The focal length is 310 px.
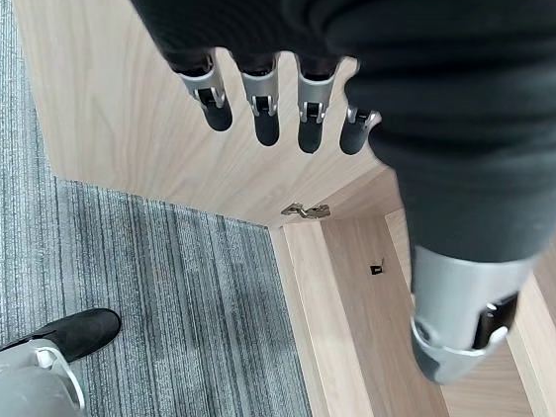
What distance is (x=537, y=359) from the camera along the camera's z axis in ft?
1.020

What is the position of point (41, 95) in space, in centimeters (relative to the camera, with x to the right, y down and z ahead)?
(-26.0, -12.4, 36.2)

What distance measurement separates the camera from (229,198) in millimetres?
567

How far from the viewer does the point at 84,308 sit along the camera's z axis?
507 mm

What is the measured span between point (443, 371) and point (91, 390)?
55.7 centimetres

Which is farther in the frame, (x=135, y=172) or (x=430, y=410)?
(x=430, y=410)

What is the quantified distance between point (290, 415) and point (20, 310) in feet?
1.643

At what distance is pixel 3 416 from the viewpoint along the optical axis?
15.3cm

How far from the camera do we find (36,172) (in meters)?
0.549

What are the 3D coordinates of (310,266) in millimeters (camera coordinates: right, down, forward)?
(71, 125, 667)

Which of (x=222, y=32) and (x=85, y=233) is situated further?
(x=85, y=233)

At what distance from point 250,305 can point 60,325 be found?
32.1 cm

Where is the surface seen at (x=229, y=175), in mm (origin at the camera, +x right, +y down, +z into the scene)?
(-75, -52, 493)

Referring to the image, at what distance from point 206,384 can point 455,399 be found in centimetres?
56.9

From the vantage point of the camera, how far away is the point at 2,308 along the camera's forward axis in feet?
1.512

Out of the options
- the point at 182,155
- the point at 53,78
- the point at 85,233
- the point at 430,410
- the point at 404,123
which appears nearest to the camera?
the point at 404,123

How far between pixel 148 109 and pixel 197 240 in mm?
321

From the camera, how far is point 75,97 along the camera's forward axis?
362 mm

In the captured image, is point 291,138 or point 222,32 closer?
point 222,32

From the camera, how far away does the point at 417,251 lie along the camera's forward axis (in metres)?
0.082

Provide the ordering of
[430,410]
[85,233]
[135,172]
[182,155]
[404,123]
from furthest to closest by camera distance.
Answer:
[430,410] → [85,233] → [135,172] → [182,155] → [404,123]

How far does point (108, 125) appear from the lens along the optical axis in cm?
40.2

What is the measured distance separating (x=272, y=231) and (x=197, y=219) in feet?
0.548
